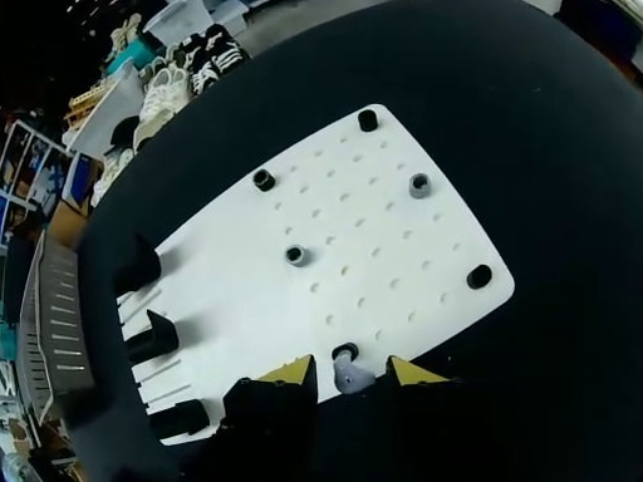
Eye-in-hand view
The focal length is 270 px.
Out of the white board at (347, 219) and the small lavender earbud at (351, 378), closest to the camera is the small lavender earbud.
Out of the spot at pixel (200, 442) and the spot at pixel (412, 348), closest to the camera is the spot at pixel (412, 348).
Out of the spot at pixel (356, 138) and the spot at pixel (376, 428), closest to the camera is the spot at pixel (376, 428).
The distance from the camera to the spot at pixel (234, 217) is 18.0 centimetres.
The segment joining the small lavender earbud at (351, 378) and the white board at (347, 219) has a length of 8.9 centimetres.
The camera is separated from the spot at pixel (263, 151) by 20.2 centimetres.
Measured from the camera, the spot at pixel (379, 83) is 19.0 centimetres away.
